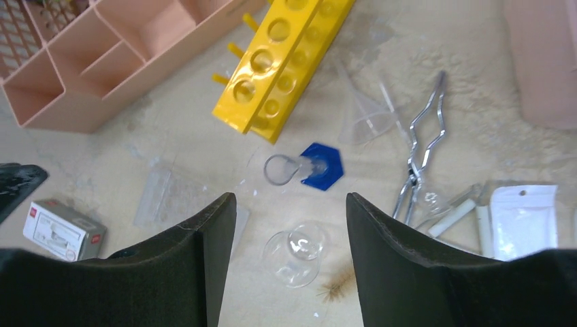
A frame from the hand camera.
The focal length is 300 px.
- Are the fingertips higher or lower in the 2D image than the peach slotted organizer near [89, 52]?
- lower
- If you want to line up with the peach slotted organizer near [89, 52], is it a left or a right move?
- left
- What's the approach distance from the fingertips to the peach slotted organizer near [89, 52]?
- 26.7cm
